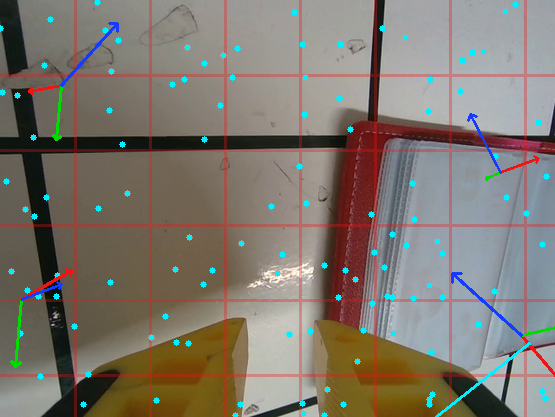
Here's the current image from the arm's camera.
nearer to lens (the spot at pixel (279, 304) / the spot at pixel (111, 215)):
The spot at pixel (111, 215).
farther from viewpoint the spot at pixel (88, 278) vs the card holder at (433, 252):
The card holder at (433, 252).
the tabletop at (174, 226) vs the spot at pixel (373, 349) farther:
The tabletop at (174, 226).
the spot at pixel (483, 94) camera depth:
13 cm.
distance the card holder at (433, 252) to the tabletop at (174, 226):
9 cm.
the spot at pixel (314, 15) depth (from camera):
10 cm.
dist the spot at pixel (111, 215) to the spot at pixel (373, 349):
7 cm.
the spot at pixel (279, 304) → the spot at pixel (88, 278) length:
6 cm.
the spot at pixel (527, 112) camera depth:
15 cm.
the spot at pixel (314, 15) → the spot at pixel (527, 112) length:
11 cm.
